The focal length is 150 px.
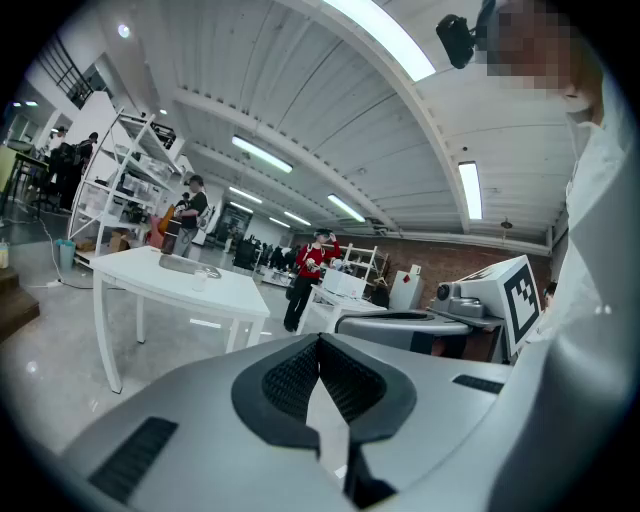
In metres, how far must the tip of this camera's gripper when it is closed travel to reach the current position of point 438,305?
0.128

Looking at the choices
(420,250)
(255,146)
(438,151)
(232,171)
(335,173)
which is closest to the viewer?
(438,151)

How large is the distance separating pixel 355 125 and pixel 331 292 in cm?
222.8

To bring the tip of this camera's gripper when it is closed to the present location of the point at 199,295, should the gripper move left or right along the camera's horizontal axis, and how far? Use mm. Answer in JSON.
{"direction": "left", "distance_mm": 502}

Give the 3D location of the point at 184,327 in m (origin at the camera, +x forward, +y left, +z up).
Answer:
(1.172, 1.396, -0.735)

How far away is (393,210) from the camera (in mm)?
3471

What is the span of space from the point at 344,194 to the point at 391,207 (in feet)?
3.964

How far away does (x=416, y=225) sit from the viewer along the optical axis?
3.677 m

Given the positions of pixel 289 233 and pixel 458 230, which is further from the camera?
pixel 289 233

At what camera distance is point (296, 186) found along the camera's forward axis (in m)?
4.079

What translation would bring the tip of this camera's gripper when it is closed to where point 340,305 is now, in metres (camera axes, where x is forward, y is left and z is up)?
(1.249, -0.187, -0.400)

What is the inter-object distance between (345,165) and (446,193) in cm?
191.4

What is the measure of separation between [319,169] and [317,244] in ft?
5.098

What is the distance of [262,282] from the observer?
415.7 centimetres

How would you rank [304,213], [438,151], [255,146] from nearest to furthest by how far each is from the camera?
1. [438,151]
2. [255,146]
3. [304,213]

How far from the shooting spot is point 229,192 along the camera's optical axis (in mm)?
5128

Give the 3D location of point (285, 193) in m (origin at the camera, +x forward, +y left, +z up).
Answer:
(4.337, 1.029, 1.925)

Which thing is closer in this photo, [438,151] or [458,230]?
[438,151]

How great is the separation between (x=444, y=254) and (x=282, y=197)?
17.126ft

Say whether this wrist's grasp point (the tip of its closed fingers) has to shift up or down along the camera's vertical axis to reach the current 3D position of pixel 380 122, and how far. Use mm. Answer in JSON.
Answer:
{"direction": "up", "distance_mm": 1752}

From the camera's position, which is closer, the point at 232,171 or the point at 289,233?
the point at 232,171

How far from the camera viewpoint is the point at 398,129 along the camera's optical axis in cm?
145.3

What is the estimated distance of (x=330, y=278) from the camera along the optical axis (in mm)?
1798

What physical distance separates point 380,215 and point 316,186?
1825 millimetres

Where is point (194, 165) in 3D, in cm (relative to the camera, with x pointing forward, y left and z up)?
(392.5, 438.0, 321.0)

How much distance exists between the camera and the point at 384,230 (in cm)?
405.3

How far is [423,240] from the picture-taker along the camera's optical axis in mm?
3358
